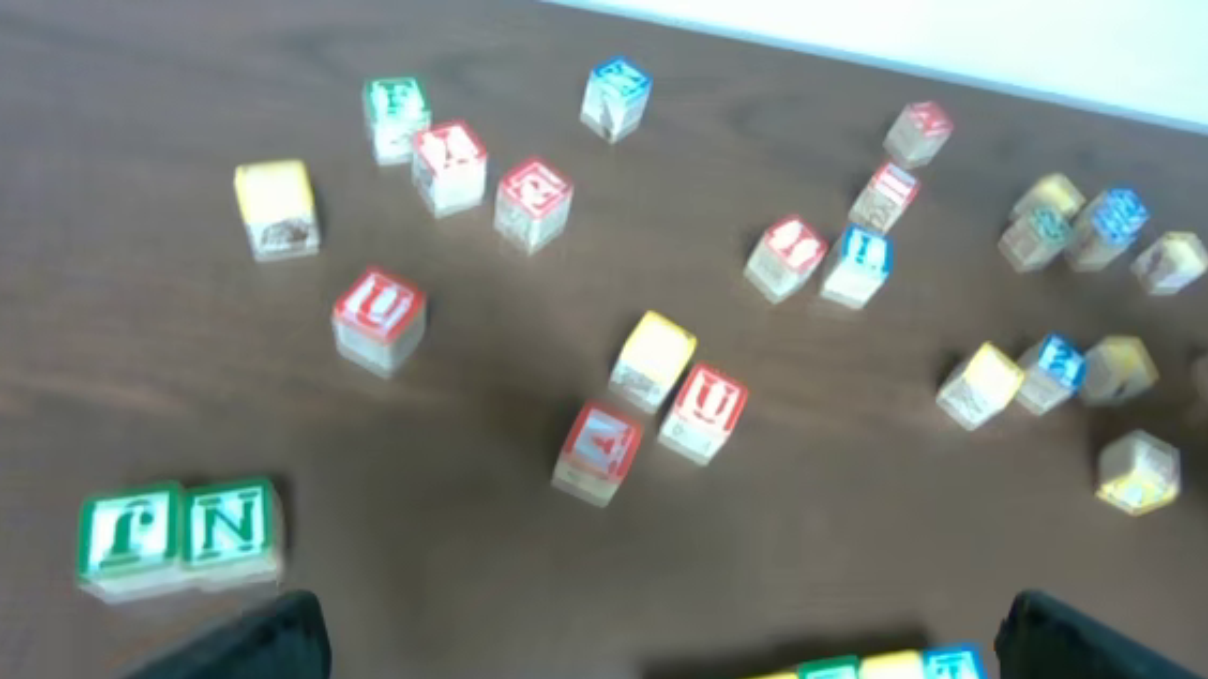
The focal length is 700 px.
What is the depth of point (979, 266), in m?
0.50
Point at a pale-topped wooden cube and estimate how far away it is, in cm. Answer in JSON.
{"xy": [450, 151], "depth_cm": 37.3}
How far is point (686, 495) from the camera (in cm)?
34.6
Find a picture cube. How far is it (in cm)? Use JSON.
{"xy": [617, 84], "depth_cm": 43.6}
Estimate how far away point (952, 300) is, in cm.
46.9
